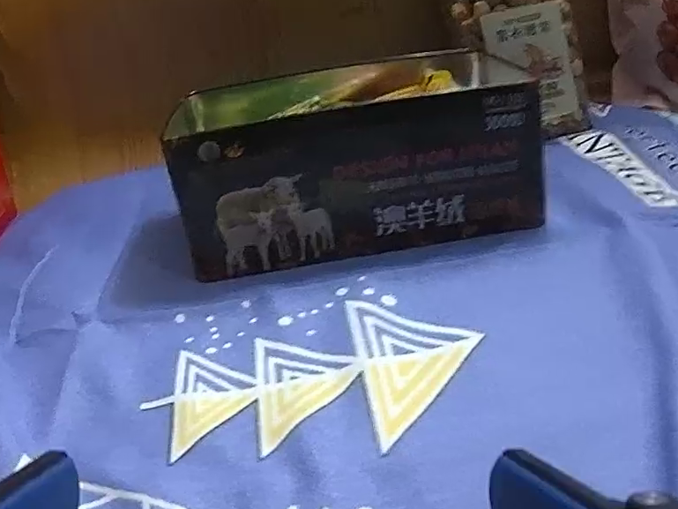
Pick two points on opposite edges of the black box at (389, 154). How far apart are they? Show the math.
True span ≈ 19.4 cm
Opposite edges: (174, 191), (539, 130)
Span in the image = sqrt((539 - 174)^2 + (191 - 130)^2) = 370 px
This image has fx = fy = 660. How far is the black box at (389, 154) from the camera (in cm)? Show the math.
Depth = focal length * true span / span in the image = 660 * 19.4 / 370 = 34.6 cm
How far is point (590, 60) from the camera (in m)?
0.515
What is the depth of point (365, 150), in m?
0.324
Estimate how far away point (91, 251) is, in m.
0.404
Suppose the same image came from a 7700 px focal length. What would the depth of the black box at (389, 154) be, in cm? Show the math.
Depth = focal length * true span / span in the image = 7700 * 19.4 / 370 = 403.7 cm
